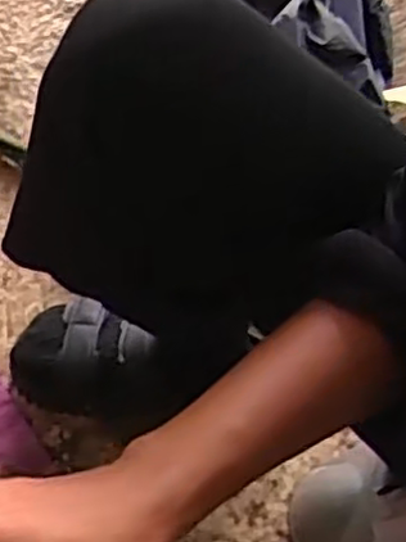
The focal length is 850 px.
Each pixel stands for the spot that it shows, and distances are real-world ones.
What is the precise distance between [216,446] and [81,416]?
0.38 meters

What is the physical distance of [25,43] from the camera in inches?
35.92

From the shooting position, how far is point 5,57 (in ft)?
2.96

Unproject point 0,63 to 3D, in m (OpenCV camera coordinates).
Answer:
(-0.220, -0.226, 0.897)

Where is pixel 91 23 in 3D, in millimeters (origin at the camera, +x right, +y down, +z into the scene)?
(-59, -133, 447)

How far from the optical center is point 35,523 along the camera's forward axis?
357mm

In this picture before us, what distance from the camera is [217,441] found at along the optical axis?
0.40 m

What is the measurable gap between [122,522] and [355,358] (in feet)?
0.46

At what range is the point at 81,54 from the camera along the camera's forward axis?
46.3cm

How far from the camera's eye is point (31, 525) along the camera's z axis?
355 millimetres

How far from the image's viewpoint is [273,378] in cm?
42.4

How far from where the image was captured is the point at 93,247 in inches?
21.75

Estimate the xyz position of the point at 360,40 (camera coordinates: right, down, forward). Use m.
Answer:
(0.166, -0.246, 0.916)

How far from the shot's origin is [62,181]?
0.53 meters

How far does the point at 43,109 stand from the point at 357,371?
0.756 ft

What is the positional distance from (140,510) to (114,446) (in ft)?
1.31
